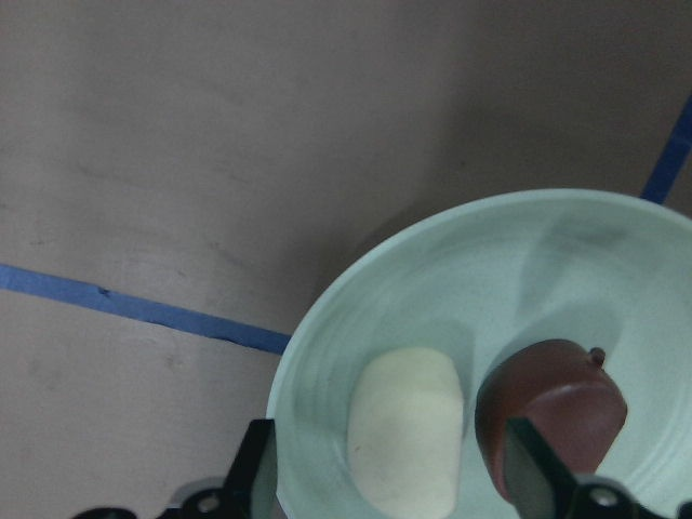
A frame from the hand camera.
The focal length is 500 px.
Centering the tool tip on the plate near x=498, y=275 calls for a sideways translation of 4.5 centimeters to the right.
Counting only the direction the gripper points, the plate near x=498, y=275 is ahead of the jaw tips by 3.7 centimeters.
Seen from the wrist camera, the plate near x=498, y=275 sits off the gripper axis vertically, at 4.9 centimeters up.
